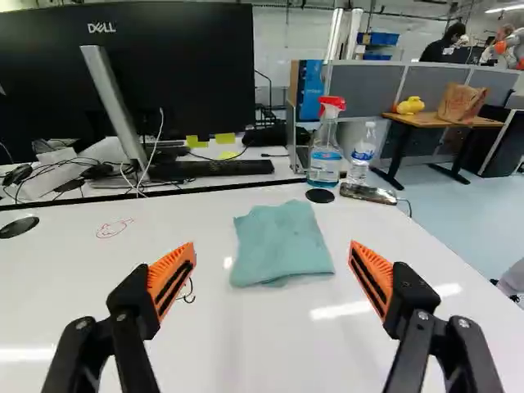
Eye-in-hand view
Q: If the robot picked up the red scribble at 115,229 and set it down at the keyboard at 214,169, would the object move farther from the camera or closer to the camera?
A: farther
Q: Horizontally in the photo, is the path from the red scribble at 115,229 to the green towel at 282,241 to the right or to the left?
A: right
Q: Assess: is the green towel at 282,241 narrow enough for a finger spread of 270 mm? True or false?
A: true
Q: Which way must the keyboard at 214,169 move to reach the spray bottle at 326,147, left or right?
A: right
